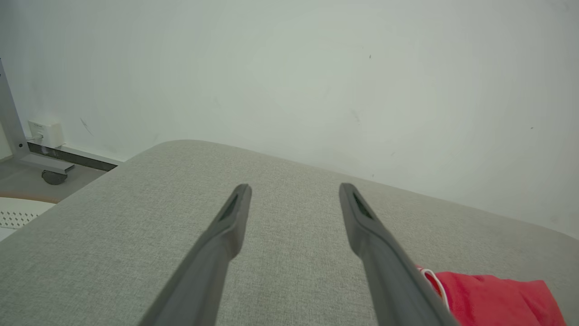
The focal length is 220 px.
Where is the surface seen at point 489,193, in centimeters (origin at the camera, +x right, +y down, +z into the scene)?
(60.7, 11.3, 64.8)

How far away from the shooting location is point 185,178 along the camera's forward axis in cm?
31.9

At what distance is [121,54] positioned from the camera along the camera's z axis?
0.584 metres

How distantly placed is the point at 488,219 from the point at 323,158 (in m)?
0.395

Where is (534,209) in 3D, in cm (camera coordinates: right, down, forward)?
(76.7, 16.9, 64.8)

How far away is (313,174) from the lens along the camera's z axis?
386 millimetres

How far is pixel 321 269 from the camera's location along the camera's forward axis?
217 mm

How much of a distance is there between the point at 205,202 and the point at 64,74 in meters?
0.709

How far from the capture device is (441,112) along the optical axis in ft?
1.852

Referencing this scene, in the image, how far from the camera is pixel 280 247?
0.764ft

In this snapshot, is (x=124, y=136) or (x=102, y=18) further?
(x=124, y=136)

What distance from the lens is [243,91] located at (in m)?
0.610

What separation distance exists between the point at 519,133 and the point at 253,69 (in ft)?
2.381

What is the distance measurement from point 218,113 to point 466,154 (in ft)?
2.319

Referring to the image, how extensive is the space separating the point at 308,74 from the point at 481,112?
45.5 cm

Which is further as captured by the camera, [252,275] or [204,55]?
[204,55]

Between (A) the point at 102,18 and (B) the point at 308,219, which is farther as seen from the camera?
(A) the point at 102,18

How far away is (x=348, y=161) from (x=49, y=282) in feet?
2.040

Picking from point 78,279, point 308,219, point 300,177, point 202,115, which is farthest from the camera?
point 202,115

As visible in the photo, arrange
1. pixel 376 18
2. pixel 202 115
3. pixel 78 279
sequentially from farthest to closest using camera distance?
pixel 202 115
pixel 376 18
pixel 78 279

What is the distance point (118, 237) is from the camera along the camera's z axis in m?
0.215

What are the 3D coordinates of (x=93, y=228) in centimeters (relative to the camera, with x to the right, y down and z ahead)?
(-20.0, 7.5, 22.1)

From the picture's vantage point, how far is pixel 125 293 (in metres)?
0.171
